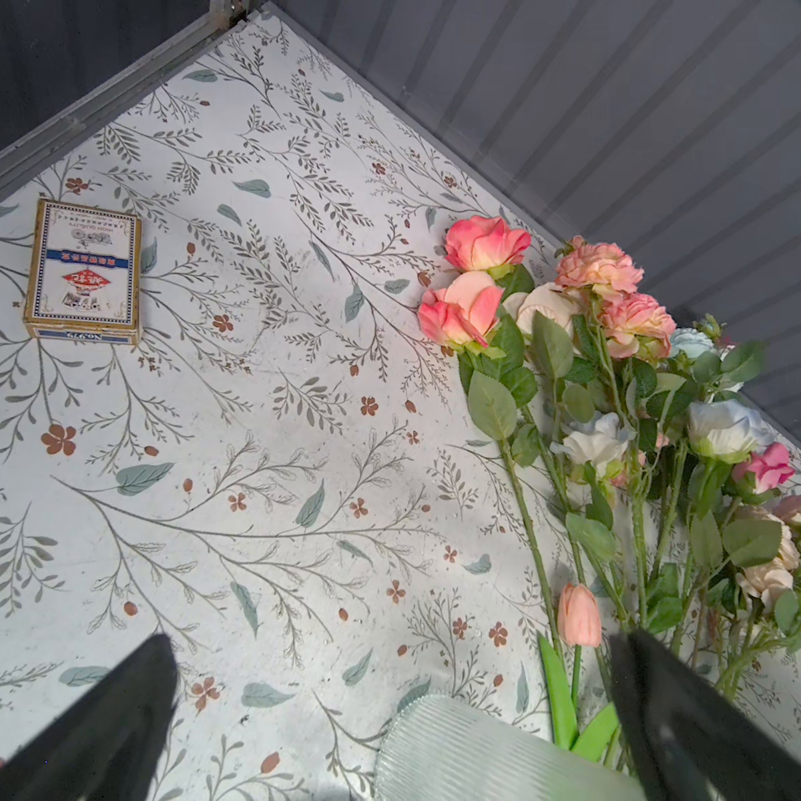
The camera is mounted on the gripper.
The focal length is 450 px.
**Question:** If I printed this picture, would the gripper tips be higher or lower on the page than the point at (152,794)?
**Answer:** Higher

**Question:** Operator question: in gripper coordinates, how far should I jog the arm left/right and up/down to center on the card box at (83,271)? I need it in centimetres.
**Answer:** Left by 20.0 centimetres; up by 2.8 centimetres

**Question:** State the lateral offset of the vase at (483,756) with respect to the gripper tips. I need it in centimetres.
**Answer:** Right by 4.7 centimetres

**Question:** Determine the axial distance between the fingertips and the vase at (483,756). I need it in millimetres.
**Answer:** 69 millimetres

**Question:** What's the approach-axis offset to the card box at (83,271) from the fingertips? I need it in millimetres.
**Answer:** 237 millimetres

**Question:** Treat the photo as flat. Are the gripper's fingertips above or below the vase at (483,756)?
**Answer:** Above

